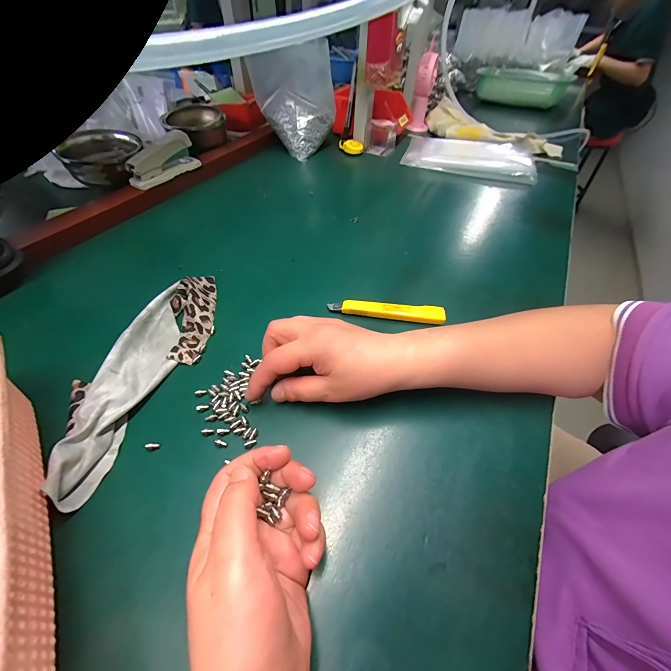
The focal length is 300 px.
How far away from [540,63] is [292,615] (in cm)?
176.5

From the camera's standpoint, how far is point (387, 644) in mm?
172

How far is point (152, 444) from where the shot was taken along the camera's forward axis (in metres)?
0.241

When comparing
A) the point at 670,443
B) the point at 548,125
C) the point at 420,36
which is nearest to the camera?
the point at 670,443

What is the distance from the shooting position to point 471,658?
168 millimetres

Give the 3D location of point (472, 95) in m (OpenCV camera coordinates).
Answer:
(0.561, -0.983, 1.239)

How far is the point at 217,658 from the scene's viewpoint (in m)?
0.122

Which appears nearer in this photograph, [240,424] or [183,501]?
[183,501]

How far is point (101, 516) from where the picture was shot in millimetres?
210

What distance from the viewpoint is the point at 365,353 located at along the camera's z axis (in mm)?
238

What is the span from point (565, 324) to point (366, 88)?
2.057ft

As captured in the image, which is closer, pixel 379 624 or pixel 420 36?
pixel 379 624

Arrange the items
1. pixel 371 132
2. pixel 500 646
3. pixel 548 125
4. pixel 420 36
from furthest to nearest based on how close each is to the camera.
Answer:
pixel 548 125
pixel 420 36
pixel 371 132
pixel 500 646

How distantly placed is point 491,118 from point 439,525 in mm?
1415

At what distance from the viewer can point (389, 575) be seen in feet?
0.633

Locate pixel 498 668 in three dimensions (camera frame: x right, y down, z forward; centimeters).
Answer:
(8.9, 18.2, 16.5)

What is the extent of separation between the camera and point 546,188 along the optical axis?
0.576m

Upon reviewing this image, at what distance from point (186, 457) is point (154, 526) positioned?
0.156ft

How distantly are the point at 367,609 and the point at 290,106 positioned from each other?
2.627 feet

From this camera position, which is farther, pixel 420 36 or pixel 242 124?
pixel 420 36

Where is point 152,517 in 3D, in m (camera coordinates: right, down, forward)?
(-0.129, 0.128, 0.212)

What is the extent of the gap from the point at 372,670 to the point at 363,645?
0.035ft

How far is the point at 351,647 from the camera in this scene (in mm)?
171
